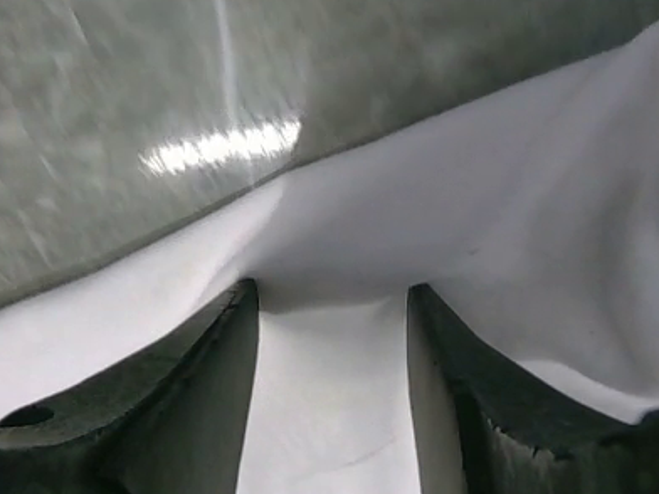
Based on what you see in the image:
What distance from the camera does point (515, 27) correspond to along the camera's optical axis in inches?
4.42

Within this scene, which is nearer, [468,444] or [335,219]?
[468,444]

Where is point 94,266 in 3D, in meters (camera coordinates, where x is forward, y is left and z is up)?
(0.173, 0.061, -0.005)

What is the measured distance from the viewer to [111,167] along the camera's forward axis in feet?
0.50

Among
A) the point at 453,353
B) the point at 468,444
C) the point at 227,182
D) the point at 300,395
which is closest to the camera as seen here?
the point at 468,444

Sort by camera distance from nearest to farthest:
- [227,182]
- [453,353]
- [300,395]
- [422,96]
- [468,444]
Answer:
1. [468,444]
2. [453,353]
3. [422,96]
4. [227,182]
5. [300,395]

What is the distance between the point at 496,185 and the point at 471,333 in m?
0.03

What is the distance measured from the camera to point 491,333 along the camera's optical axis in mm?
148

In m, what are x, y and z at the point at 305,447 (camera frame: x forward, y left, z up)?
(0.185, 0.007, -0.055)

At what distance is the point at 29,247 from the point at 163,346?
90 millimetres

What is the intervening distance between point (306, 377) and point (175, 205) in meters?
0.05

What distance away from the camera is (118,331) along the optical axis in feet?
0.59

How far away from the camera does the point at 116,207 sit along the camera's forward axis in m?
0.16

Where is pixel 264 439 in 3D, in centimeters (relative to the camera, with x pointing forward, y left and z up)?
(18.6, 1.8, -5.3)

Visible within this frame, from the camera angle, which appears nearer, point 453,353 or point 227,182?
point 453,353

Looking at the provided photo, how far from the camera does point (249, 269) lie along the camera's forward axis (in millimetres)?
154

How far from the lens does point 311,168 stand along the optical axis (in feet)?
0.45

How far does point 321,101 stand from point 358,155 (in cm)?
1.3

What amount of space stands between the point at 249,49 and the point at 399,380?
0.09m

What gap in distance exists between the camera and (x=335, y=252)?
14.5cm

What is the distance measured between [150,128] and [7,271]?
0.07 meters

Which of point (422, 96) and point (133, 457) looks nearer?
point (133, 457)

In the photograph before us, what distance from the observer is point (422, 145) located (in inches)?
5.04
